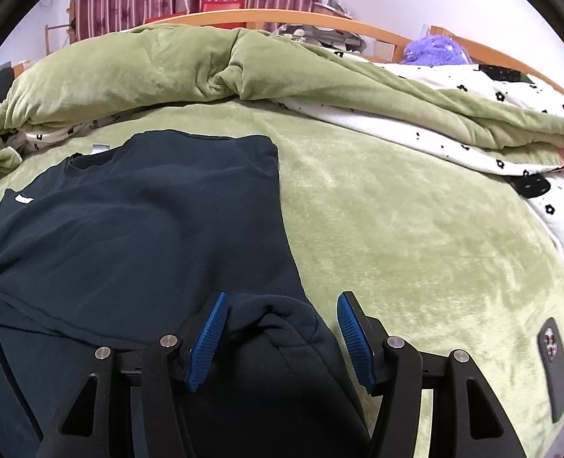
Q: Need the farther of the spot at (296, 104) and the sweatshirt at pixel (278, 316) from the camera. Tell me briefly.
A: The spot at (296, 104), I'd say.
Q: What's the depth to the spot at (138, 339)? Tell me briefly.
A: 4.2 in.
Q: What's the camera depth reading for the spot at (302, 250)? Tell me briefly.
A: Depth: 7.5 in.
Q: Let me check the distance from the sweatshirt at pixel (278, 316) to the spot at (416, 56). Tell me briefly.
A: Best guess: 42.6 in.
